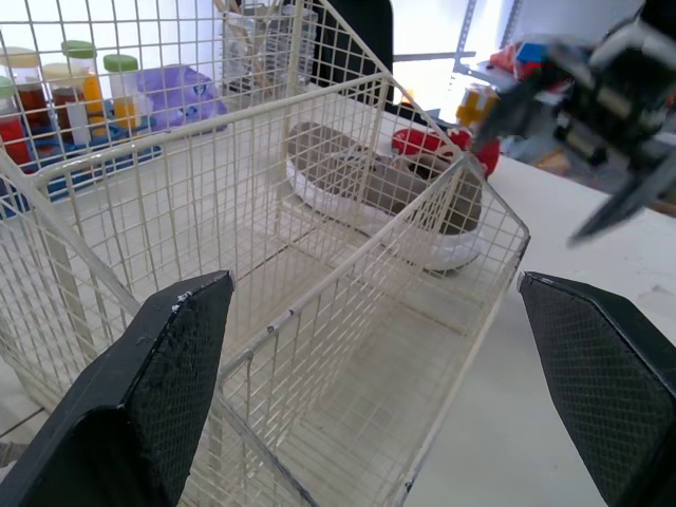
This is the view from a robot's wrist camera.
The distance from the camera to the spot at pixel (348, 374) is 12 inches.
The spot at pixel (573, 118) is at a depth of 10 inches.
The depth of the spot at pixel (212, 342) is 3 inches.
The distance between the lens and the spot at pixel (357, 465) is 10 inches.
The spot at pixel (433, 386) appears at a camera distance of 12 inches.
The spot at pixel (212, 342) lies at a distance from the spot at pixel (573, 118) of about 10 inches.
